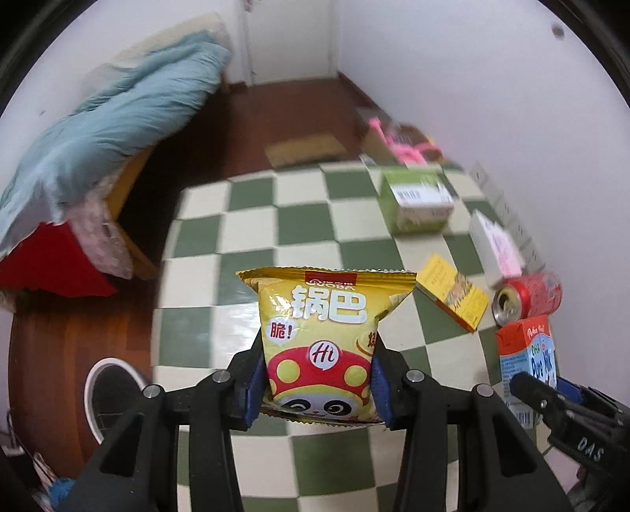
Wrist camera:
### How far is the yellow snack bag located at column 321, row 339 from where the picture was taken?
~0.096 metres.

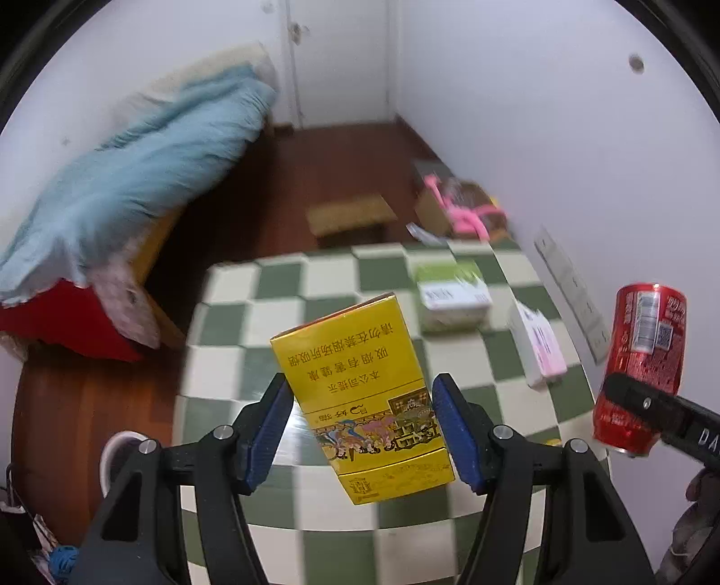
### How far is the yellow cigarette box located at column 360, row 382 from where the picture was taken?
~0.106 metres.

